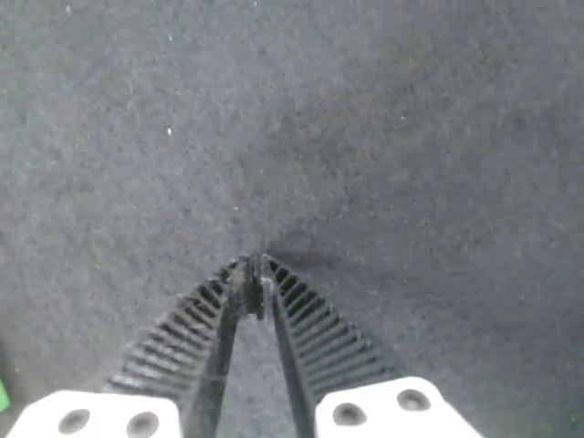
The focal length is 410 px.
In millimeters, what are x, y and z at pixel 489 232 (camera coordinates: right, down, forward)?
(60, 6, 123)

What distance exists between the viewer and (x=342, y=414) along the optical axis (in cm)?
7.4

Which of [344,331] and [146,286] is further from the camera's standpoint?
[146,286]

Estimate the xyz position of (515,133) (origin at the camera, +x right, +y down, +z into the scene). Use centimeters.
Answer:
(6.5, -2.2, 11.9)

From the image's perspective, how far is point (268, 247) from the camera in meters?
0.13

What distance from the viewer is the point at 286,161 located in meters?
0.13

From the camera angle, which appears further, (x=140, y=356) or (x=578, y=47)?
(x=578, y=47)

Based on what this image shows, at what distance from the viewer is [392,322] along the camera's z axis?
12.9 cm

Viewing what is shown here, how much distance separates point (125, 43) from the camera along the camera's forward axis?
0.418 feet

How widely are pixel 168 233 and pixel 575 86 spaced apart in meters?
0.13

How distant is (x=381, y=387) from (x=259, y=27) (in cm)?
10.1

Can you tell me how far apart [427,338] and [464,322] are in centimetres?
1.2

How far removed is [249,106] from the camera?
0.12 metres

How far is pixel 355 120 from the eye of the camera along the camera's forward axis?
123mm

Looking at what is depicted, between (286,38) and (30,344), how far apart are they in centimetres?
13.3

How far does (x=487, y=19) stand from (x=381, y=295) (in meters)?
0.09

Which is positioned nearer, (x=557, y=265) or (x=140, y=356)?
(x=140, y=356)

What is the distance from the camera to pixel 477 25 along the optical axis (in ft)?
0.38

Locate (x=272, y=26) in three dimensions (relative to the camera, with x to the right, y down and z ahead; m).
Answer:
(-0.004, -0.055, 0.122)

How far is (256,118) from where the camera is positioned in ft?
0.41

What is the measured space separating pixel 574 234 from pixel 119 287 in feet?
0.46
